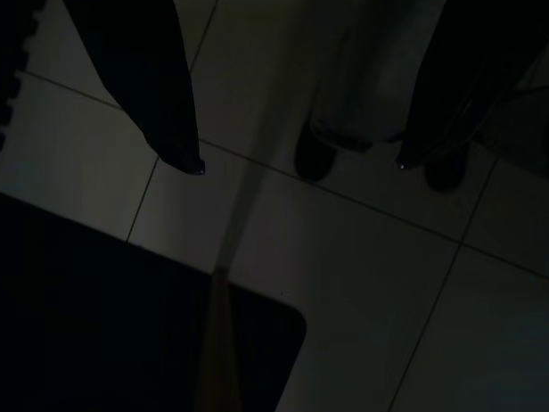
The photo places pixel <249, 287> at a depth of 62.6cm.
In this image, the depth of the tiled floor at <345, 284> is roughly 62.4cm.
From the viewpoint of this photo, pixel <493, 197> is 60.6cm away.
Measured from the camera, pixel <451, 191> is 60.6cm away.
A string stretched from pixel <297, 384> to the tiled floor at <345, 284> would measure 20.6cm.
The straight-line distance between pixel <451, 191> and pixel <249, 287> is 38.9cm.
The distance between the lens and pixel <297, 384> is 64.0cm.
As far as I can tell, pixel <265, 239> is 61.9cm from the camera.
